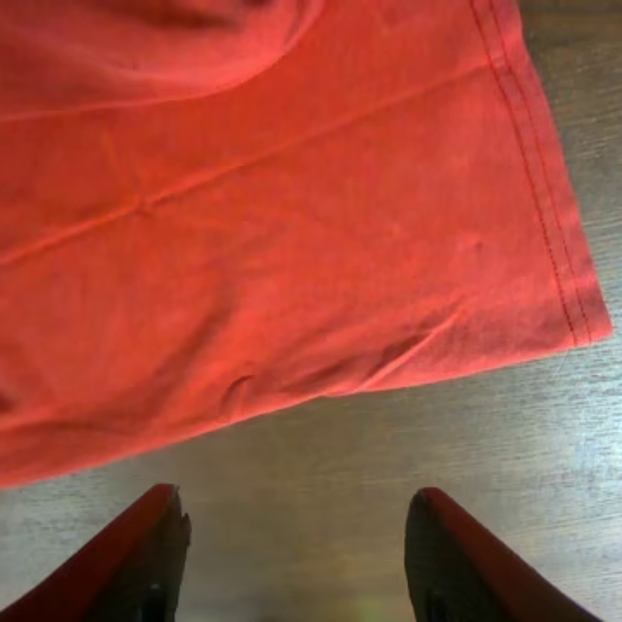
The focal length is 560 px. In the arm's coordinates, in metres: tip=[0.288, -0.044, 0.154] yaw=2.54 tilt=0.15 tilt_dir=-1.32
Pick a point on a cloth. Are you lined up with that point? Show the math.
Cloth: pixel (94, 256)
Where the gripper would land: (338, 270)
Offset right in the image ~ -0.114 m
Offset up in the image ~ 0.003 m
Image right, in the arm's axes = (cos(yaw), sin(yaw)) = (cos(2.54), sin(2.54)) = (-0.824, 0.566)
Image up, in the arm's axes = (-sin(yaw), cos(yaw)) = (-0.566, -0.824)
Move = offset right * image right + offset up * image up = -0.114 * (-0.824, 0.566) + 0.003 * (-0.566, -0.824) = (0.092, -0.067) m
New position = tip + move = (0.288, -0.044) + (0.092, -0.067) = (0.380, -0.111) m
Distance to move = sqrt(0.092**2 + (-0.067)**2) = 0.114 m
Lined up (within 0.02 m)? 0.114 >= 0.02, so no
